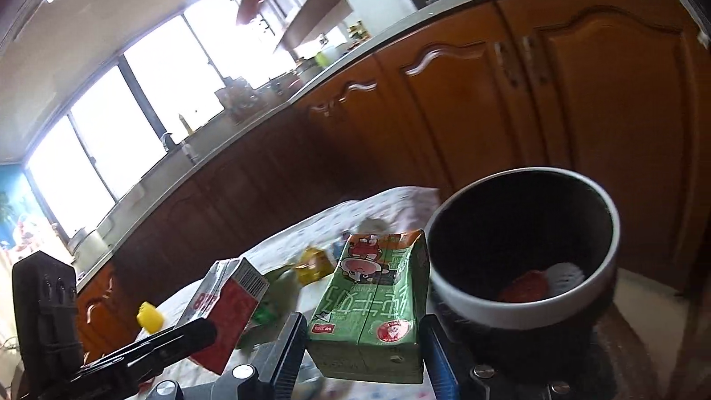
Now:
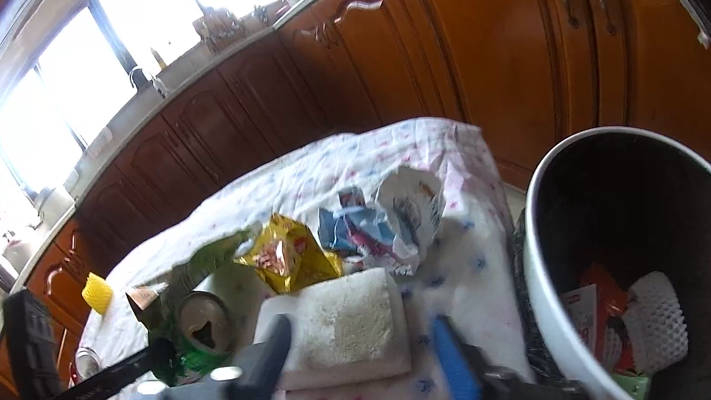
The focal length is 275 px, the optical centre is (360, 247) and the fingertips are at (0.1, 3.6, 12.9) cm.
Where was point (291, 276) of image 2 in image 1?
[318, 272]
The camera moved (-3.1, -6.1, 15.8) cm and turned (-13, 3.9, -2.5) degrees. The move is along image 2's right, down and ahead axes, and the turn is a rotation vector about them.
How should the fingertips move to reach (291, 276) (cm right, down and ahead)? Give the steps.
Match in image 1: (318, 272)
Lens distortion: small
Corrected for the turn = (318, 272) rotated by (13, -3.9, 2.5) degrees = (299, 207)
Disparity in y = 207 - 276 = -69 px
Pixels from centre = 207 - 247 = -40 px
Depth = (focal length * move down - pixels from centre * move ahead) / disparity = (275 * (-6.1) - (-40) * 15.8) / (-69) = (-1677.5 - (-632)) / (-69) = -1045.5 / (-69) = 15.2 cm
Right of the camera = (x - centre x) * depth / focal length = (291 - 360) * 15.2 / 275 = -3.8 cm
Down from the camera = (y - centre y) * depth / focal length = (276 - 247) * 15.2 / 275 = 1.6 cm
Offset = (right, down, depth) - fingertips = (-3.8, 1.6, 15.2) - (0.1, 3.6, 12.9) = (-3.9, -2.0, 2.3) cm
Would the fingertips close on that exact spot? no
